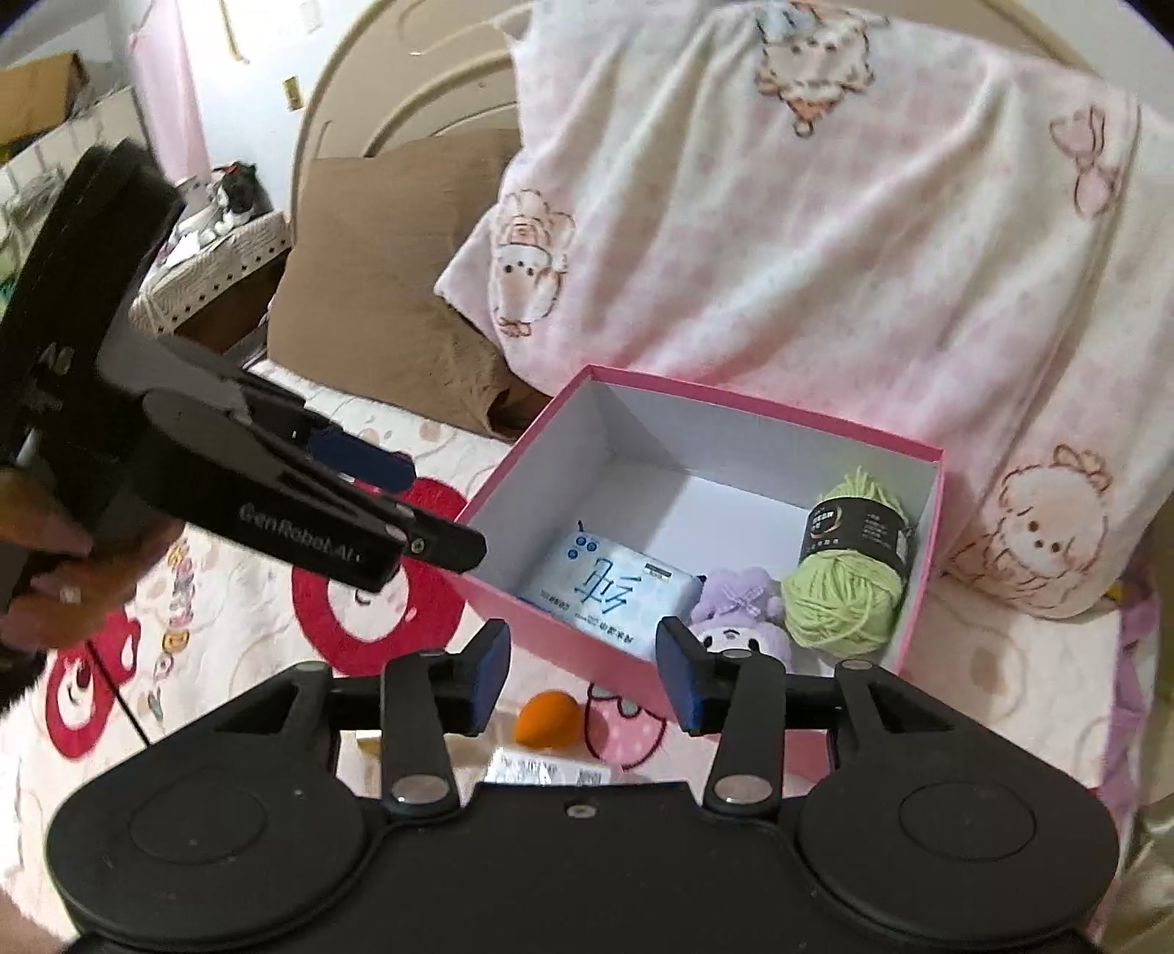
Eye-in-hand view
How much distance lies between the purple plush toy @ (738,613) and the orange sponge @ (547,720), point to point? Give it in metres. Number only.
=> 0.14
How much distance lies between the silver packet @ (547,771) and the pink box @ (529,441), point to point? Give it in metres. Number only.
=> 0.23
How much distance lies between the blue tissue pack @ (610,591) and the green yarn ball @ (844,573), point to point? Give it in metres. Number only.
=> 0.17
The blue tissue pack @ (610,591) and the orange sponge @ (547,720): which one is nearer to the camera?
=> orange sponge
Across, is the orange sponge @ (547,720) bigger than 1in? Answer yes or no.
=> Yes
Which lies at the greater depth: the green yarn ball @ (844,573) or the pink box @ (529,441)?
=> pink box
